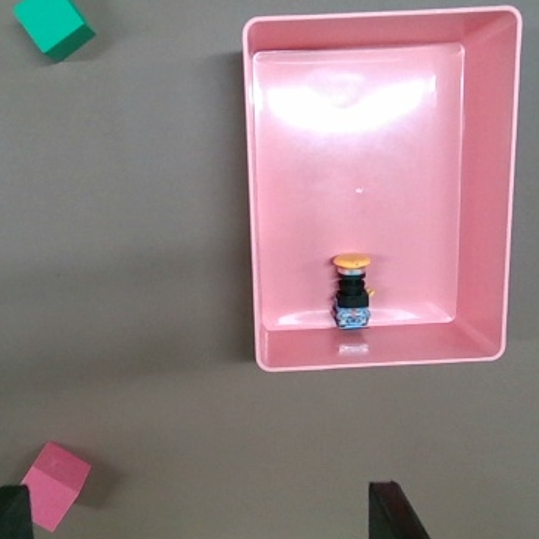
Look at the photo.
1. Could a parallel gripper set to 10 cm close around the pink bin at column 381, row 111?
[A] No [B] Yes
A
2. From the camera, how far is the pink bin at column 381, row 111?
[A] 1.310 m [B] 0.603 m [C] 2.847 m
B
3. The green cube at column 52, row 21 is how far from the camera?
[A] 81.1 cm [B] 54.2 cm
B
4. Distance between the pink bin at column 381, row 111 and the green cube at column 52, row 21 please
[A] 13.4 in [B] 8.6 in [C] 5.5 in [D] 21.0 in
A
